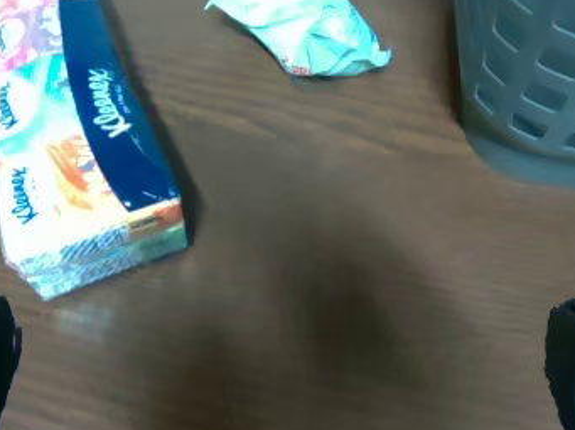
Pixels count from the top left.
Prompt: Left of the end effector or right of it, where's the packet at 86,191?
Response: Left!

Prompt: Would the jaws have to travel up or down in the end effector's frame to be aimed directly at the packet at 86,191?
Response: Move the gripper down.

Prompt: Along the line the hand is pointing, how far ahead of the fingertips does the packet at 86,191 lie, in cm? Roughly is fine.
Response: Roughly 13 centimetres ahead of the tips.

